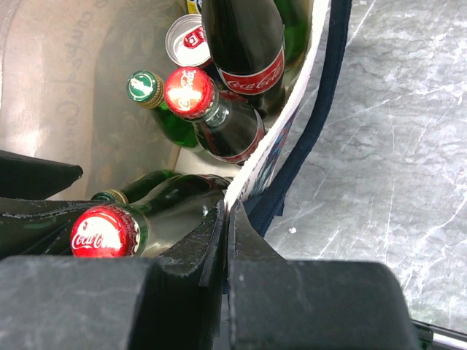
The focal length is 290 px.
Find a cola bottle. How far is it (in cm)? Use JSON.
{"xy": [244, 29], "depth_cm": 18.0}
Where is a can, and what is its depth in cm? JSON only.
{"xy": [187, 47], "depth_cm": 27.0}
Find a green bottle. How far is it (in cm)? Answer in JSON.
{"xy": [144, 85], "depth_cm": 21.7}
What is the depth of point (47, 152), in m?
0.210
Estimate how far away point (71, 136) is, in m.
0.229
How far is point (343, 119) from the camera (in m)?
0.373
